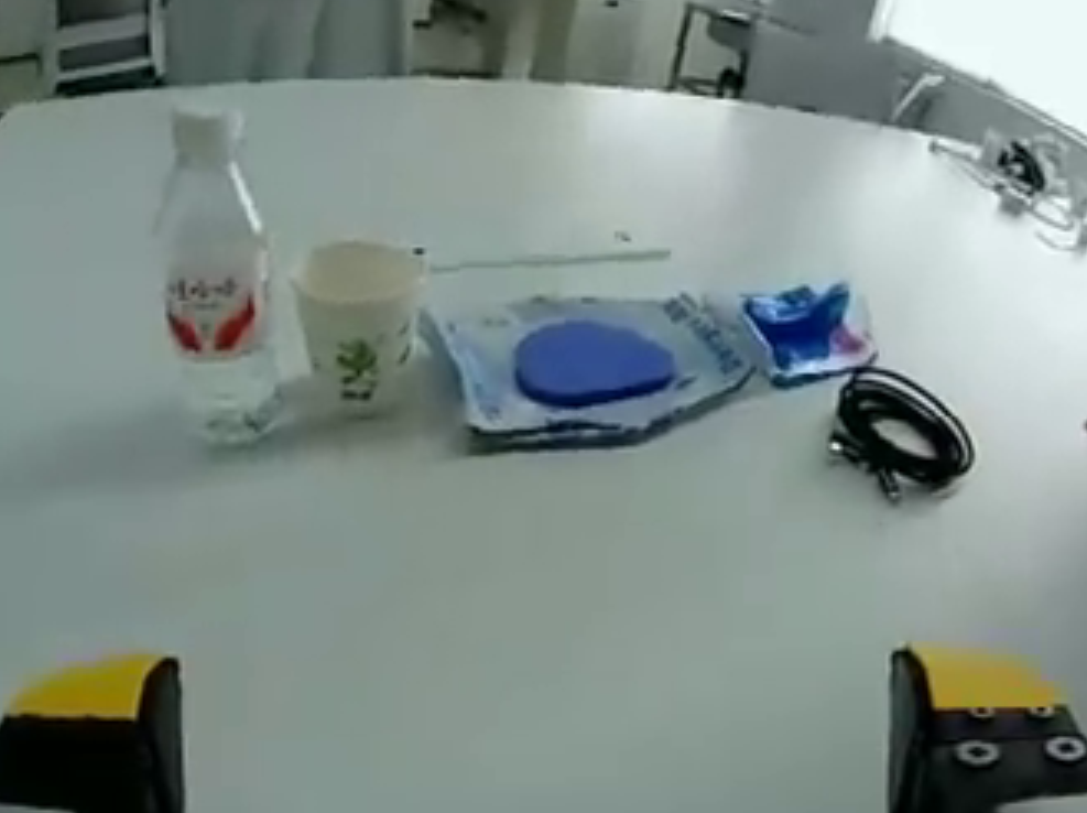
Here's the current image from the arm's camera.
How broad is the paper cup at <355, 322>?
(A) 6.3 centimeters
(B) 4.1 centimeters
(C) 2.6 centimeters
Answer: (A)
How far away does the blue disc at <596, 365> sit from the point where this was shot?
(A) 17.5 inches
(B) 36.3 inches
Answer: (A)
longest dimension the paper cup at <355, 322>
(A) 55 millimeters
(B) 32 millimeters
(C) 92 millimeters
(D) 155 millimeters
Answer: (C)
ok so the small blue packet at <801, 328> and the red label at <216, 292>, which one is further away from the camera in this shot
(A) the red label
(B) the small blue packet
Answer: (B)
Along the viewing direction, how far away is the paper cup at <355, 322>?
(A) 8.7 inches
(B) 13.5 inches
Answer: (B)
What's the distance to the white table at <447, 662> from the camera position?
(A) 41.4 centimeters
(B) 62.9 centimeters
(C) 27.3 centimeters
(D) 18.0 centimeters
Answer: (C)
